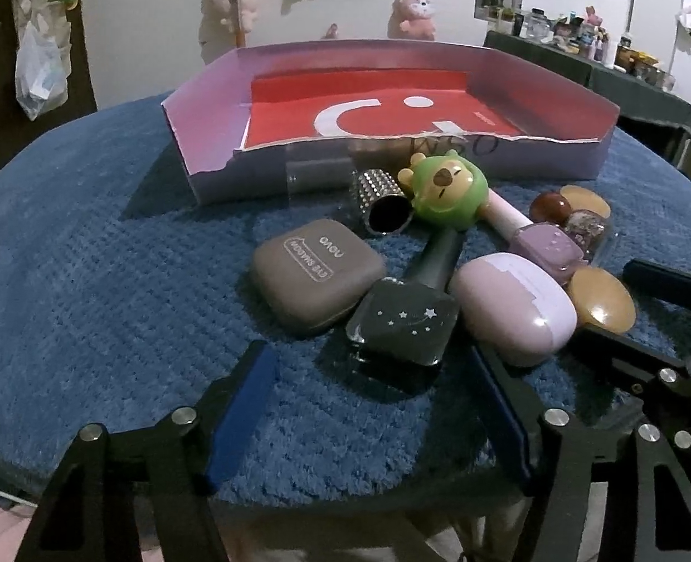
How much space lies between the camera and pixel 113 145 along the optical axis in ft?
0.959

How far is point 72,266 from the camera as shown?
16.3cm

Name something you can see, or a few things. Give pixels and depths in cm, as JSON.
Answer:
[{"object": "dark bottle", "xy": [402, 328], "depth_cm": 11.4}, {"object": "taupe compact case", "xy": [319, 274], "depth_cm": 13.4}, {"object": "studded tube", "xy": [379, 190], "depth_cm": 16.8}, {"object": "tray", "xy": [539, 154], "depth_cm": 19.7}]

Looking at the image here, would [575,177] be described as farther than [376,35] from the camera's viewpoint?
No

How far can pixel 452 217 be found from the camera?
16.5 cm

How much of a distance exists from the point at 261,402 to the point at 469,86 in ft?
1.367

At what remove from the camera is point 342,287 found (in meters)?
0.130

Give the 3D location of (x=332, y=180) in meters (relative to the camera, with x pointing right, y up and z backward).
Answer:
(-0.007, 0.048, -0.160)

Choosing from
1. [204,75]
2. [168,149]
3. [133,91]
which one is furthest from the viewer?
[133,91]

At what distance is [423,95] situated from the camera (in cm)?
34.7

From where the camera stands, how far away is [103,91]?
3.383 ft

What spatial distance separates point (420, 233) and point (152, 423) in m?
0.154

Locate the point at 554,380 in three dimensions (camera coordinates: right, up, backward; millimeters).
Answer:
(82, -41, -114)

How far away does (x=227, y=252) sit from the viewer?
0.169 m

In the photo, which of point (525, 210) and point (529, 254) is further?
point (525, 210)

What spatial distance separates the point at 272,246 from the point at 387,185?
6.7 cm

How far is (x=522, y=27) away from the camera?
1.124 metres

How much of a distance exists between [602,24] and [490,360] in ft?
8.129
